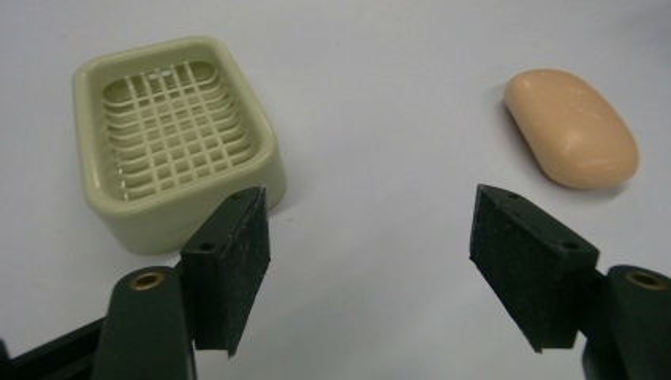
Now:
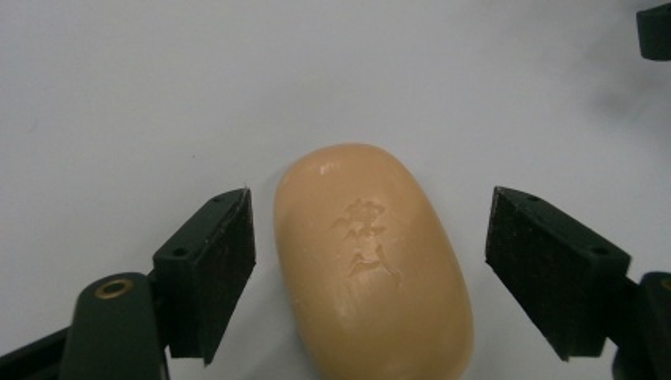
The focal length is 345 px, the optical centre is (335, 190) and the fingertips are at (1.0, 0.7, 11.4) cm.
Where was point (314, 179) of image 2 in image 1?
[523, 90]
